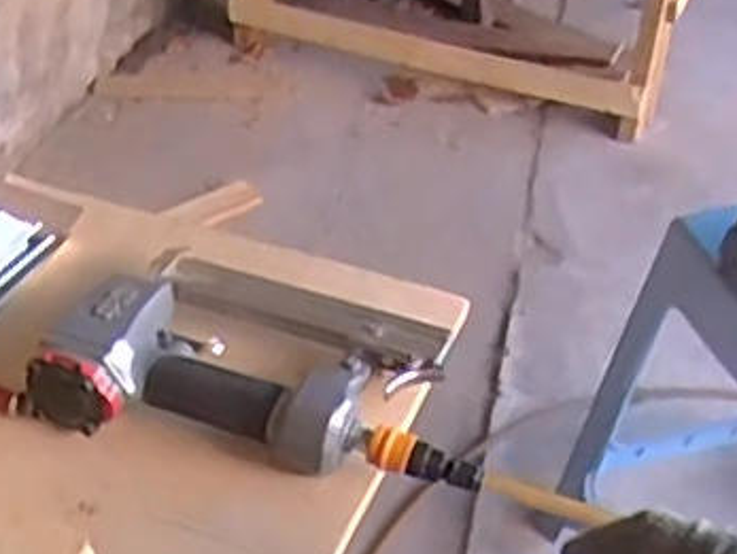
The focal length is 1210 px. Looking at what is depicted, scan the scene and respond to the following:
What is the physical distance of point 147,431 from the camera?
2.394 feet

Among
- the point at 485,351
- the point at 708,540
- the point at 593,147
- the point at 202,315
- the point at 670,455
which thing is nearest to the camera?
the point at 708,540

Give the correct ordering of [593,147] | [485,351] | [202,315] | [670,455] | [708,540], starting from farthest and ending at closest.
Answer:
[593,147] > [485,351] > [670,455] > [202,315] > [708,540]

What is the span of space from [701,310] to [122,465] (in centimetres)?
59.9

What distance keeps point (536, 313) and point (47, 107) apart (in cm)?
86.6

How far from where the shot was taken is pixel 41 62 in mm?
1885

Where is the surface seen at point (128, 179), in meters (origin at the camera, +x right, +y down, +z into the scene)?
(-0.399, -0.163, 1.994)

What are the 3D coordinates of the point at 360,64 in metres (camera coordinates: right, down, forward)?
(-0.016, -0.349, 2.026)

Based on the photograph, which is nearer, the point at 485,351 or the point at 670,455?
the point at 670,455

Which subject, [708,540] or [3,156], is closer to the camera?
[708,540]

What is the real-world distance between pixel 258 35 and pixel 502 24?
40.6 cm

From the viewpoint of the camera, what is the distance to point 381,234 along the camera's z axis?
1.92m

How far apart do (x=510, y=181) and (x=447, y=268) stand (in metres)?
0.16

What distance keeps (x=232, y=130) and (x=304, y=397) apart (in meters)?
1.33

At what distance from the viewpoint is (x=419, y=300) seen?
819 millimetres

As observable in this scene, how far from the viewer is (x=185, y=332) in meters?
0.79

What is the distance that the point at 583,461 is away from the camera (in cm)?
132.9

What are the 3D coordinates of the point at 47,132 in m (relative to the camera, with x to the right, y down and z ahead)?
(-0.522, -0.237, 1.941)

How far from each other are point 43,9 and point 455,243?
0.73 m

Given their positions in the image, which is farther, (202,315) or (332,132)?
(332,132)

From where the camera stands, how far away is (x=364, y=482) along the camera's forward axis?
28.10 inches

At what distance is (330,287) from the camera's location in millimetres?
826

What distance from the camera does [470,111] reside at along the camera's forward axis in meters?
1.95
